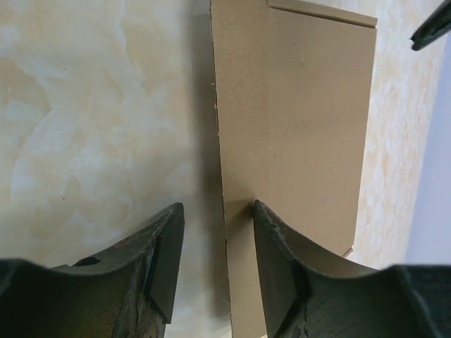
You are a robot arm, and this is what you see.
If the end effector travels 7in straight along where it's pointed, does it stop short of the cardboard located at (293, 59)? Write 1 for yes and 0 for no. 0
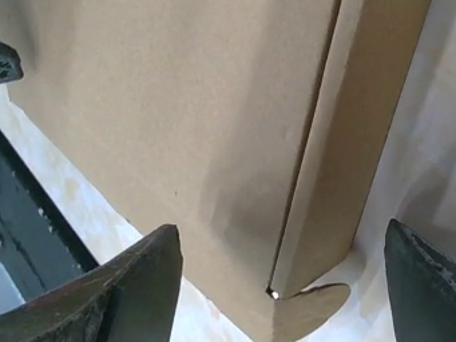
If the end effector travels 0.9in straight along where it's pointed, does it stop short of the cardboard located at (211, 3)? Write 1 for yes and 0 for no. 1
